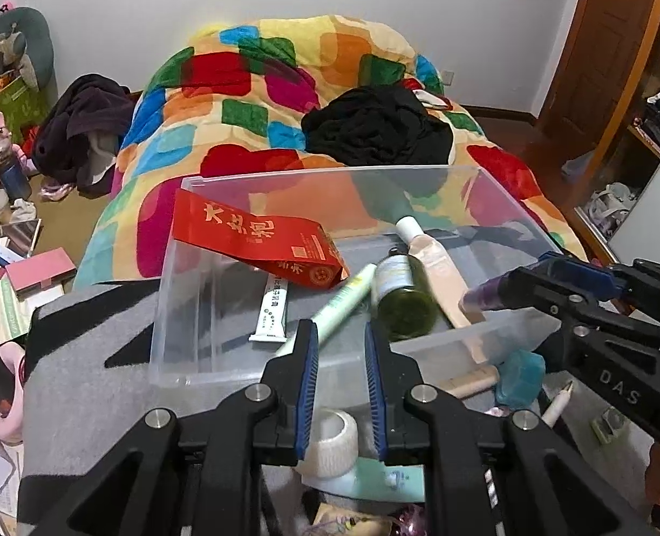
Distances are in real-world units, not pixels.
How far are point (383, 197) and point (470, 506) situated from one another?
0.252 m

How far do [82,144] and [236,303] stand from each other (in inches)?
29.57

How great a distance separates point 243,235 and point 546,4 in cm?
242.2

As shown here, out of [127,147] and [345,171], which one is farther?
[127,147]

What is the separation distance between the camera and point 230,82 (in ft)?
2.005

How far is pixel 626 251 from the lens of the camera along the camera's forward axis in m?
0.984

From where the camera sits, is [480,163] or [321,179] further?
[480,163]

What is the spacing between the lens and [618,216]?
1043 mm

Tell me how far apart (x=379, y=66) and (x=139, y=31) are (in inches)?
47.96

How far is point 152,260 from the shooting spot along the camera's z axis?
0.349 m

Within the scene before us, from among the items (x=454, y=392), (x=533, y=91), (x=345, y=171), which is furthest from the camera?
(x=533, y=91)

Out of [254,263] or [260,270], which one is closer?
[254,263]

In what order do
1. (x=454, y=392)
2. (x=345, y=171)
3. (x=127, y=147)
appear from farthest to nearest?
(x=127, y=147)
(x=345, y=171)
(x=454, y=392)

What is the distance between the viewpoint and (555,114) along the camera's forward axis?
1739 mm

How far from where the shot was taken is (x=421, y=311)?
19.8cm

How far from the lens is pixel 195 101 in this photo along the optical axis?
22.73 inches

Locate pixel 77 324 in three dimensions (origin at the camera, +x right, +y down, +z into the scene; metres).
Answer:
(-0.205, 0.049, 0.210)

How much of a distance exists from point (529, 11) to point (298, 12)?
1461mm

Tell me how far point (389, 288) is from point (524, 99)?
2.545 meters

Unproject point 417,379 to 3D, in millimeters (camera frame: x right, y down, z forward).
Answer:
(24, 32, 88)

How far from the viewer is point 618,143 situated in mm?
938

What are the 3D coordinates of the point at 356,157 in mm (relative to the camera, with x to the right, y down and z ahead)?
(46, -192, 554)

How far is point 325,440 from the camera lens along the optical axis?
14.6cm
